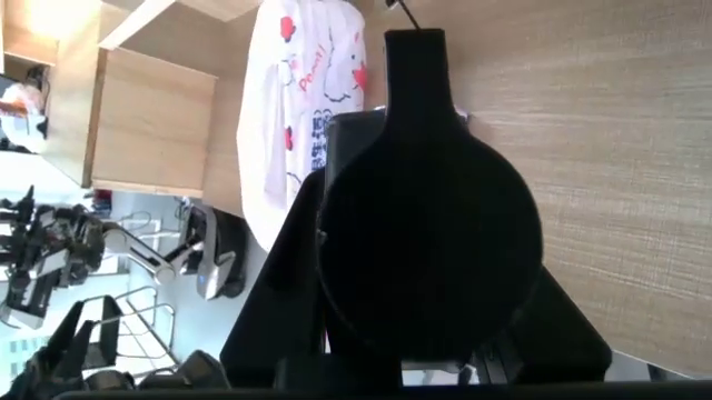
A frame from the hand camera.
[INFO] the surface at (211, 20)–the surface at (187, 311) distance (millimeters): 2426
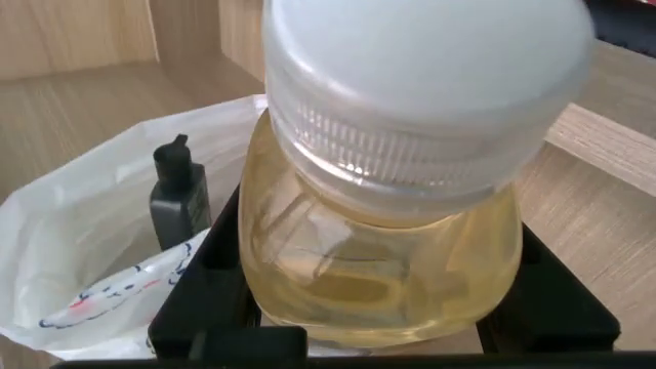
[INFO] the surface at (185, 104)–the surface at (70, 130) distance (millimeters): 180
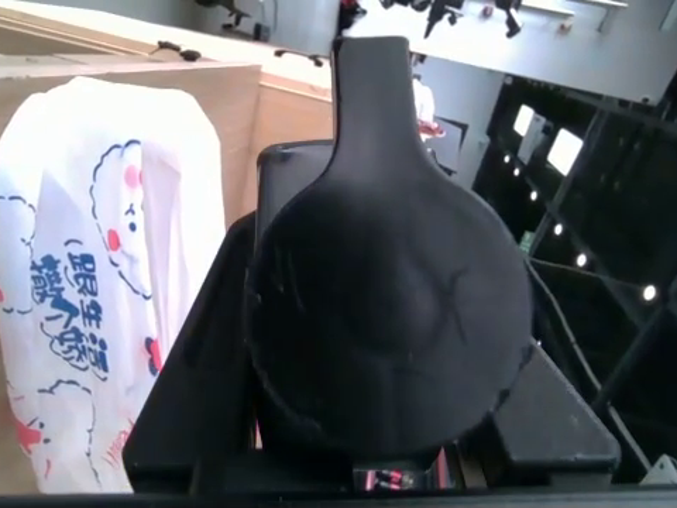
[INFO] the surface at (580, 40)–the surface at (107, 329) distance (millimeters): 4686
